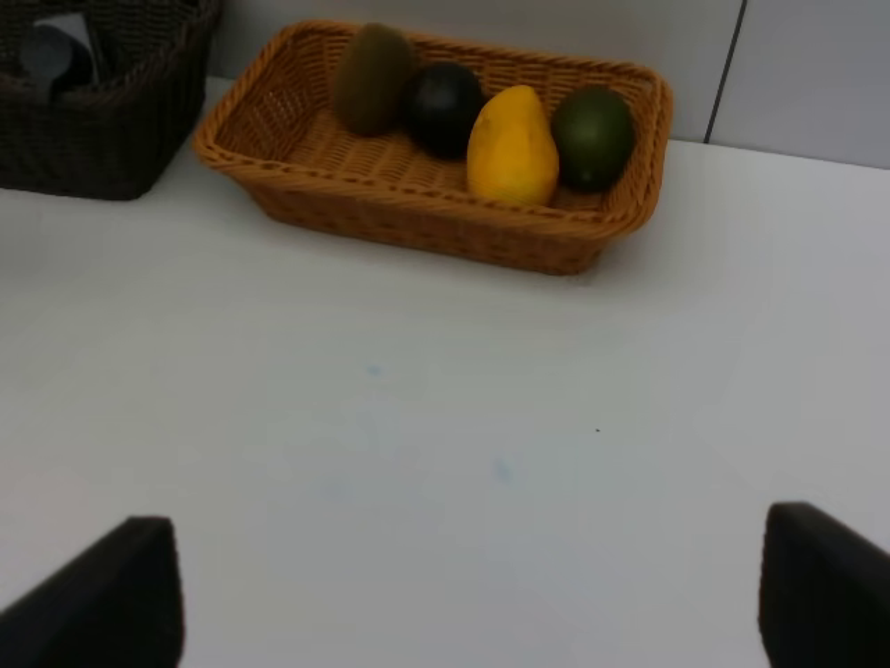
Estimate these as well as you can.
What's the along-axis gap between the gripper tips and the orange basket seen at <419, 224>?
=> I'd say 43.9 cm.
